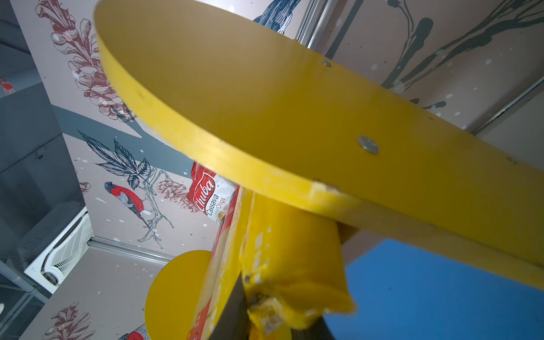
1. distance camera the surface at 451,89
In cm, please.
37.8 centimetres.
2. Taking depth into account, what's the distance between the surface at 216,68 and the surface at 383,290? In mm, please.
413 millimetres.
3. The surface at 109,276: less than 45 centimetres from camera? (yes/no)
No.
